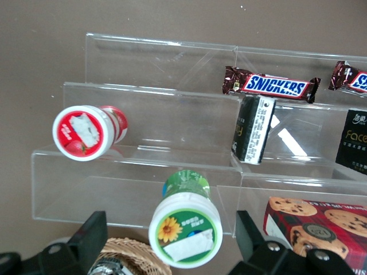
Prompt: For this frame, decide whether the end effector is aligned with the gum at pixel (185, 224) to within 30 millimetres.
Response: Yes.

